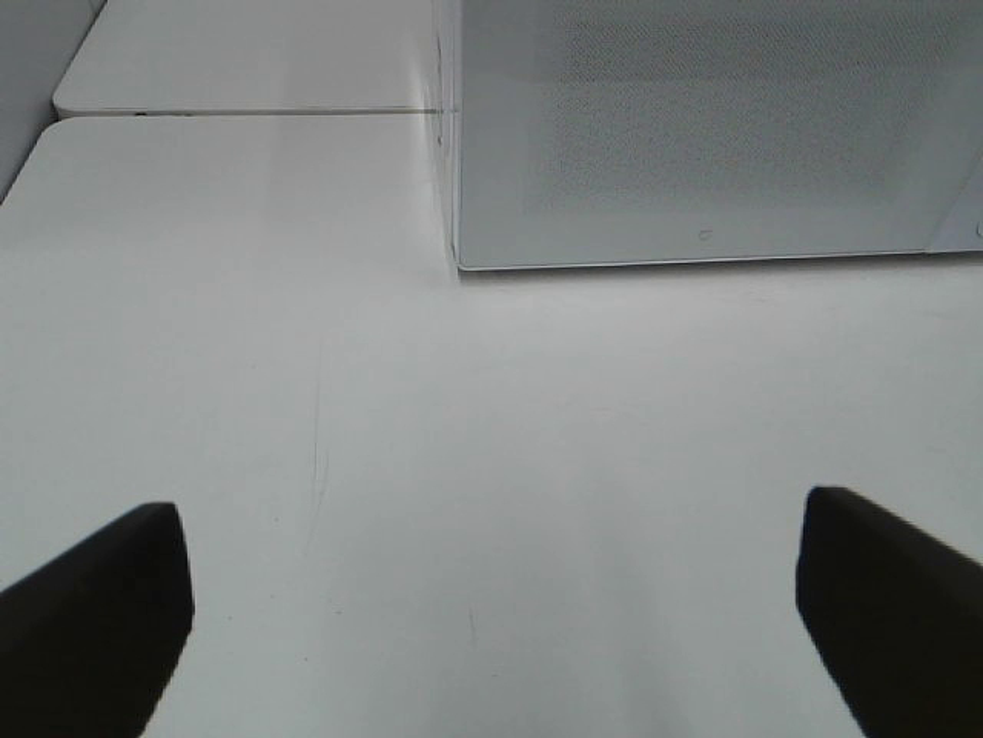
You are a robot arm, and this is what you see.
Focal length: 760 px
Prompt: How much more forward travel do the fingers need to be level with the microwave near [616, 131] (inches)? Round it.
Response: about 15 inches

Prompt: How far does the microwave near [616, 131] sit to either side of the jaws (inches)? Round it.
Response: right 3 inches

